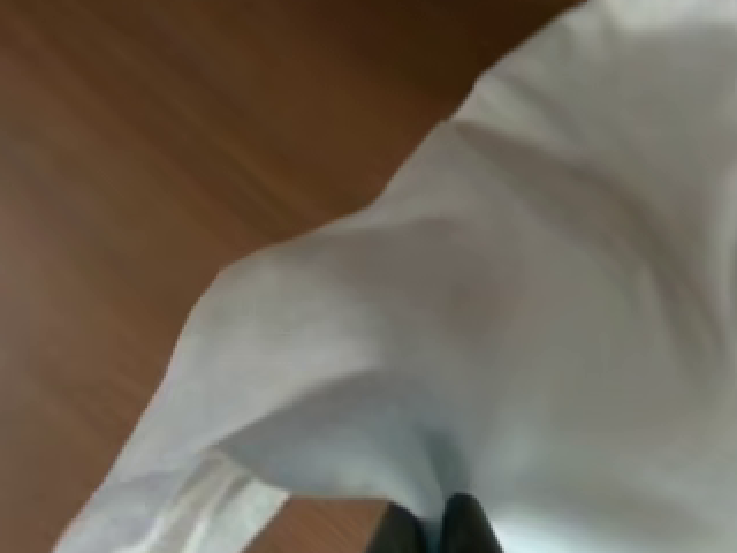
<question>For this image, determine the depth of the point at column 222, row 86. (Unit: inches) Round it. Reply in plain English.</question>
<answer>The range from the camera to the point at column 222, row 86 is 11 in.</answer>
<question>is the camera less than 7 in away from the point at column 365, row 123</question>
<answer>No.</answer>
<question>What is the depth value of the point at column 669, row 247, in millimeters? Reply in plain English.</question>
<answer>From where the picture was taken, the point at column 669, row 247 is about 277 mm away.</answer>
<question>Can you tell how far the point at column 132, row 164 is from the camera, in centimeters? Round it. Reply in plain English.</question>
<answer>Measured from the camera, the point at column 132, row 164 is 29 cm away.</answer>
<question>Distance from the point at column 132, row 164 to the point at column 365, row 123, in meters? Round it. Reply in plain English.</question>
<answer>The point at column 365, row 123 and the point at column 132, row 164 sit about 0.09 m from each other.</answer>
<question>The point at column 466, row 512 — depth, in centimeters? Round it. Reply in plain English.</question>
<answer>The range from the camera to the point at column 466, row 512 is 8 cm.</answer>
